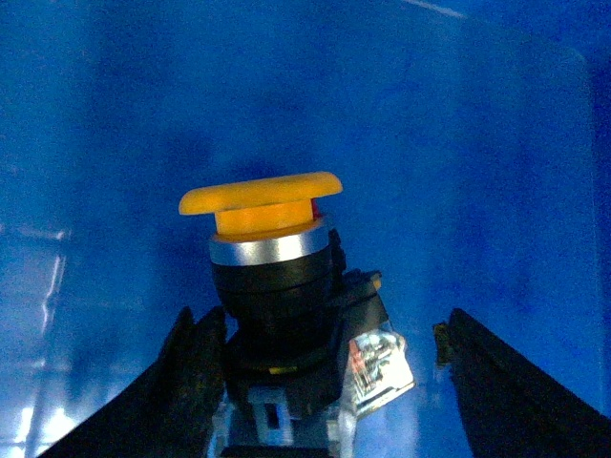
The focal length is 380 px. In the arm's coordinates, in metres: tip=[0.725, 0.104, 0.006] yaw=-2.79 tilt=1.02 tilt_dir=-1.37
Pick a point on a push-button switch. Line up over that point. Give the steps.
Push-button switch: at (272, 277)
Spot straight below the gripper: (334, 319)
Error right in the image: about -0.019 m
Error up in the image: about 0.006 m
Image right, in the arm's axes = (cos(yaw), sin(yaw)) = (cos(-2.79), sin(-2.79)) = (-0.939, -0.344)
Image up, in the arm's axes = (-sin(yaw), cos(yaw)) = (0.344, -0.939)
Move = error right * image right + error up * image up = -0.019 * (-0.939, -0.344) + 0.006 * (0.344, -0.939) = (0.020, 0.001) m
New position = tip + move = (0.725, 0.104) + (0.020, 0.001) = (0.745, 0.105) m
Length of the move = sqrt(0.020^2 + 0.001^2) = 0.02002 m
Lined up already (within 0.02 m)? 0.02002 >= 0.02, so no
